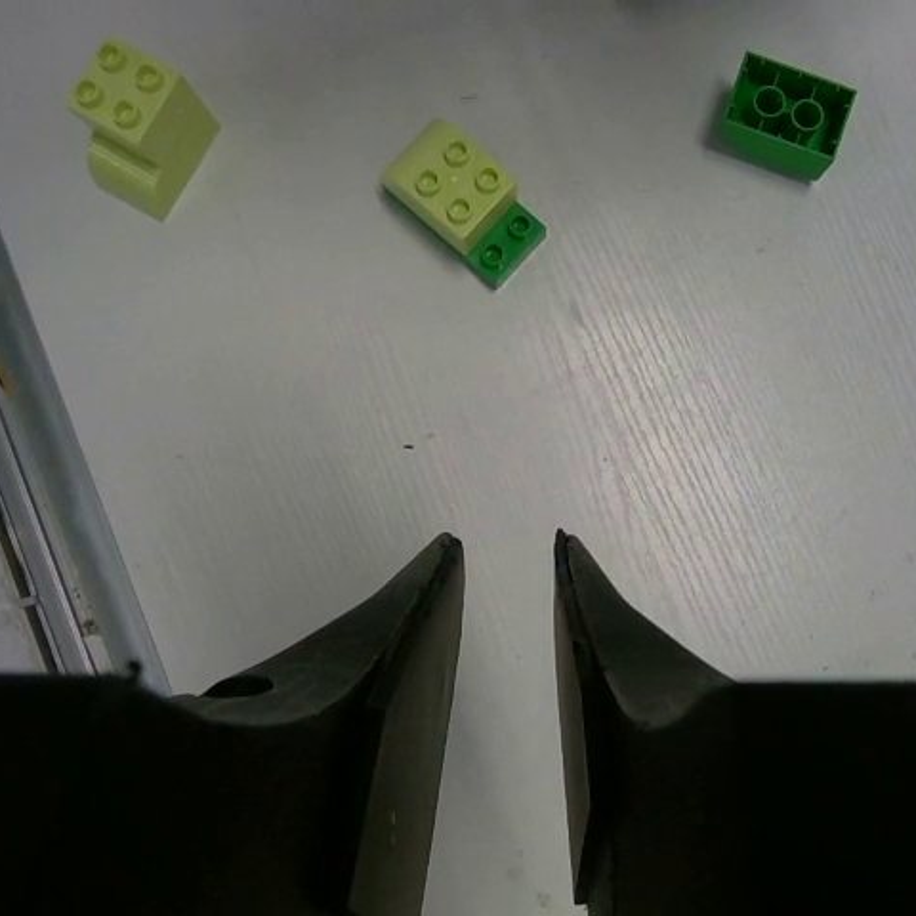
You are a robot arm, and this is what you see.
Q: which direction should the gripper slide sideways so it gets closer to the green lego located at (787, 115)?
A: Right
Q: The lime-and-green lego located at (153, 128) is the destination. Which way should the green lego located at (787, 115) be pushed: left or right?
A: Left
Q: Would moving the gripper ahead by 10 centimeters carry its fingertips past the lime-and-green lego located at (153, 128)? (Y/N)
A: N
